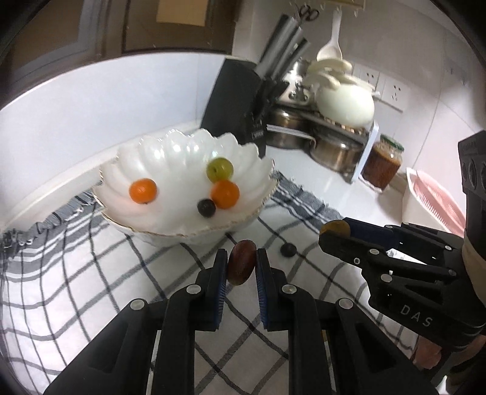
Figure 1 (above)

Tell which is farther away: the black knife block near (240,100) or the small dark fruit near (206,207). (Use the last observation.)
the black knife block
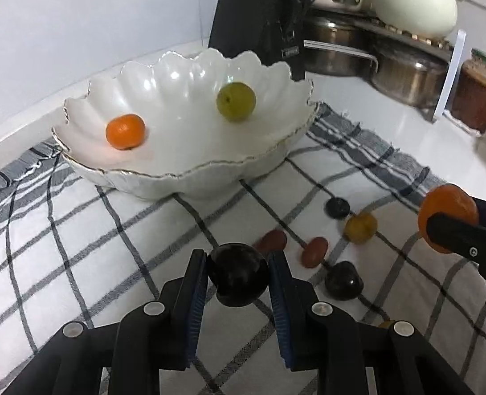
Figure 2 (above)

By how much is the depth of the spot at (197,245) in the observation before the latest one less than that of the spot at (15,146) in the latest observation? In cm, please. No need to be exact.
4 cm
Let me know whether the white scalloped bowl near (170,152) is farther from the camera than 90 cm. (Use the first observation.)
no
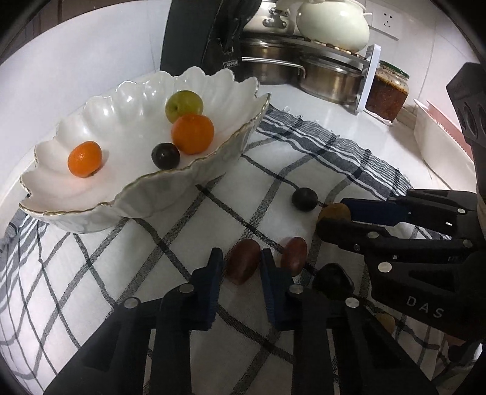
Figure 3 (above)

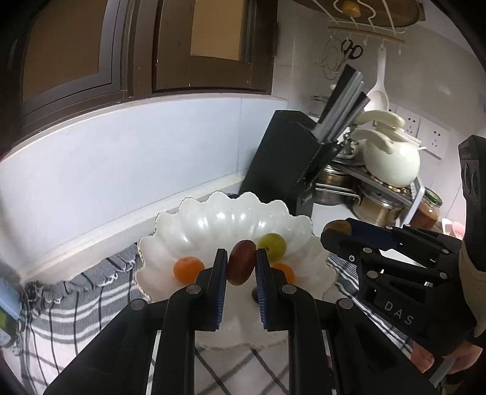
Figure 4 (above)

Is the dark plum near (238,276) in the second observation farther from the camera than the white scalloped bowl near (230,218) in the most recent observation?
no
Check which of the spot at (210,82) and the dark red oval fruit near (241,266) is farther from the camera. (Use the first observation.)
the spot at (210,82)
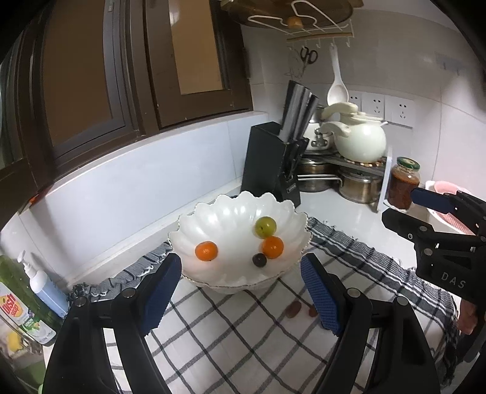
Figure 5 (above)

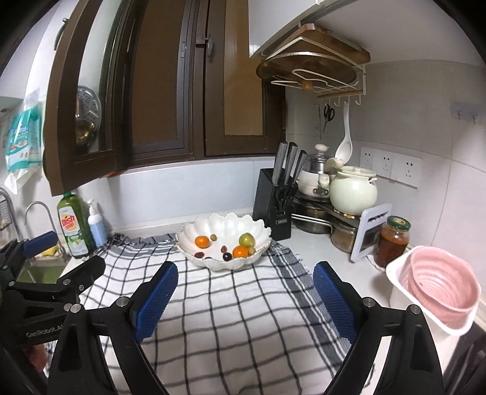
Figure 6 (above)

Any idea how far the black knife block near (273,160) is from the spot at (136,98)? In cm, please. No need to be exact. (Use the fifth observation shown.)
38 cm
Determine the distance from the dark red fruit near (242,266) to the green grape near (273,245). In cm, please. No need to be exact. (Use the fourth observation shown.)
18 cm
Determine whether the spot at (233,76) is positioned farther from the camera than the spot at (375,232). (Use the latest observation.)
yes
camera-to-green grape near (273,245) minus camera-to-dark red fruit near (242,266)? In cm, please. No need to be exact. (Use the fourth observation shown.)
18 cm
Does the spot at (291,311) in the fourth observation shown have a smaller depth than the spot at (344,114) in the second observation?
yes
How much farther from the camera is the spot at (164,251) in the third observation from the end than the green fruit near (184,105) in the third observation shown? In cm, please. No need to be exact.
9 cm
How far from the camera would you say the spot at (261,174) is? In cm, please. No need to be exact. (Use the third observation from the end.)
38 cm
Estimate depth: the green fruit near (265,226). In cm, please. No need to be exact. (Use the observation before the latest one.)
39 cm
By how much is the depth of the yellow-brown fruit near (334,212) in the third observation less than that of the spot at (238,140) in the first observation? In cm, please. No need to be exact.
25 cm
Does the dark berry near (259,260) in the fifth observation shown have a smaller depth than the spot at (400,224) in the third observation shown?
no
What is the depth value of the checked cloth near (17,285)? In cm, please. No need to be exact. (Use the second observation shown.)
18 cm
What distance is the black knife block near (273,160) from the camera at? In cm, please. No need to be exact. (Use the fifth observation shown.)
42 cm
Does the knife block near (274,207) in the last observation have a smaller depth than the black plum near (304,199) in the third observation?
no
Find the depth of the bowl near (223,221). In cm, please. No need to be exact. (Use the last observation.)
66 cm
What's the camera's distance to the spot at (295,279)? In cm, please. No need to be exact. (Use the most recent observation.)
44 cm
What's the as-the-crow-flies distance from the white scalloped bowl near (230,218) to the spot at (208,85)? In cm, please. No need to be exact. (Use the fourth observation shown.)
30 cm
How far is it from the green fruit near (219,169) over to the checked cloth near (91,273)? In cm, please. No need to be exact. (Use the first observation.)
26 cm
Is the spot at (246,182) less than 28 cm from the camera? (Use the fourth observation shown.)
no
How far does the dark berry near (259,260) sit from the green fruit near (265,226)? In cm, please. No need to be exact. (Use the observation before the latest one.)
8 cm
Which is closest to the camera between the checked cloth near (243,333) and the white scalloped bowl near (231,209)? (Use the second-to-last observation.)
the checked cloth
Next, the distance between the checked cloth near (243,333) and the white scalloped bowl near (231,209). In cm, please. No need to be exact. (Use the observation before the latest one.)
30 cm
